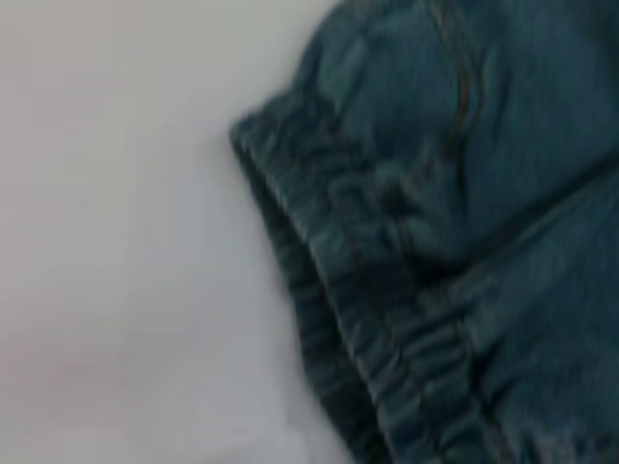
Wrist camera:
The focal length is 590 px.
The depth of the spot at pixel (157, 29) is 317 mm.
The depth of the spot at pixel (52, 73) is 316 mm.
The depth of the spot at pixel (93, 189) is 287 mm.
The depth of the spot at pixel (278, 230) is 268 mm.
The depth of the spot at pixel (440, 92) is 276 mm.
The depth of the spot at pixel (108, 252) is 277 mm.
